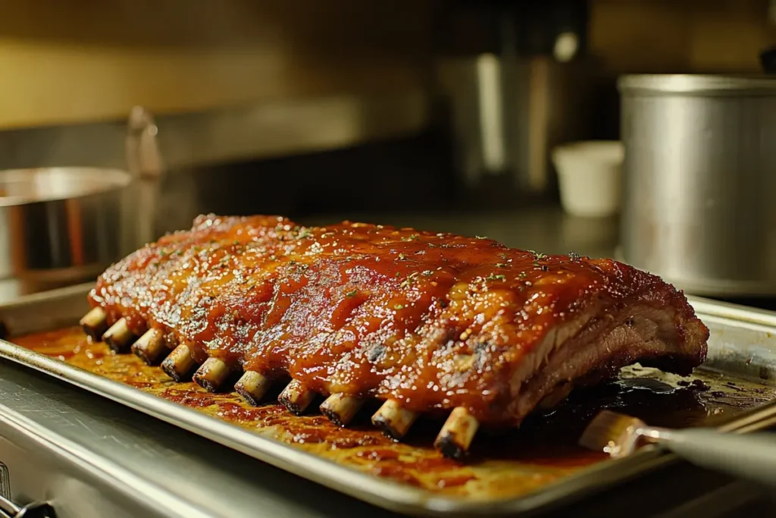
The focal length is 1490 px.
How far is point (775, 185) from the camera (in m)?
0.992
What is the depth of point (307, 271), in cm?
79.3
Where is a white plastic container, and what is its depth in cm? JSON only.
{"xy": [589, 177], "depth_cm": 148.5}
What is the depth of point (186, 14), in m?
1.431
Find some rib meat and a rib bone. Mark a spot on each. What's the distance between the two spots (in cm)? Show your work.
Rib meat: pixel (401, 313), depth ≈ 73.2 cm
Rib bone: pixel (457, 433), depth ≈ 68.3 cm
Offset across the image ≈ 5.9 cm
Depth offset = 73.2 - 68.3 = 4.9 cm
Total distance = sqrt(offset across the image^2 + depth offset^2) = sqrt(5.9^2 + 4.9^2) = 7.7 cm
